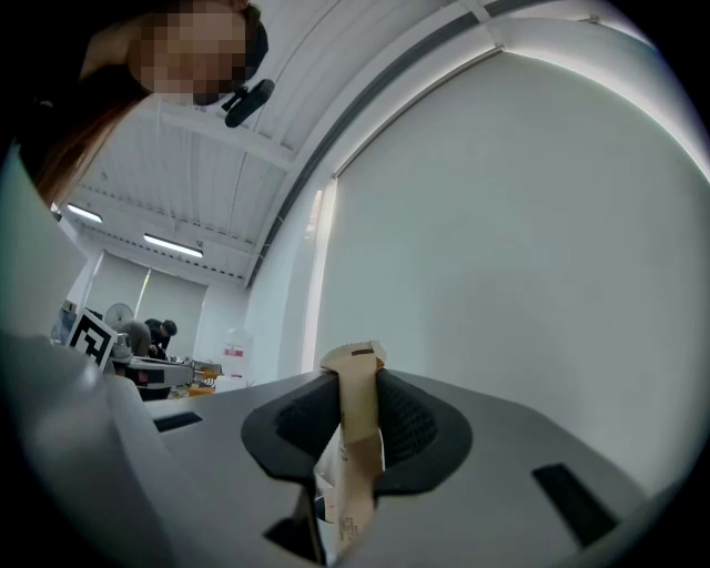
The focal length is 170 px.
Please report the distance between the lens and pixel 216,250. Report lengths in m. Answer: It's 3.07 m away.
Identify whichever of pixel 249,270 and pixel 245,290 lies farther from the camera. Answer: Pixel 245,290 sits farther back.
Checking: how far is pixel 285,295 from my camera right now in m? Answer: Roughly 0.83 m.
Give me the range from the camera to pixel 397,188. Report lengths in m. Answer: The depth is 0.66 m.
